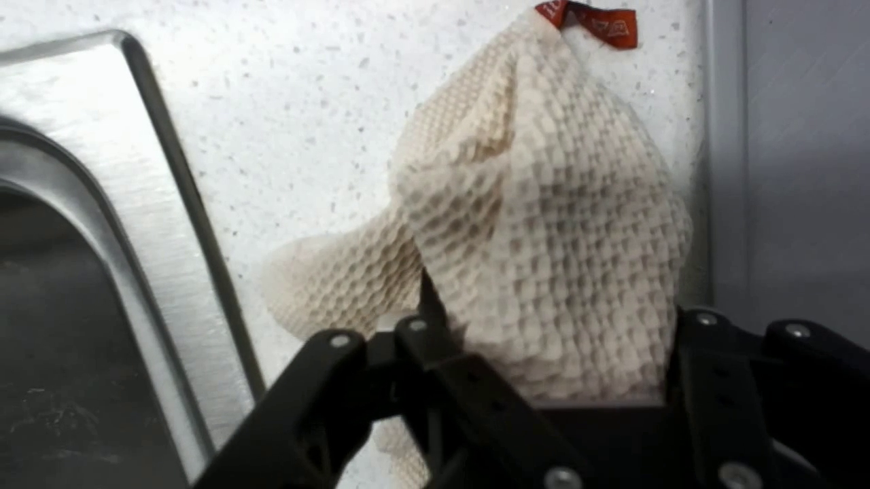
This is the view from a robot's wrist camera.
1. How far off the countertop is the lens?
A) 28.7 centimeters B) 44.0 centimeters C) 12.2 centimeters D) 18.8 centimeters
D)
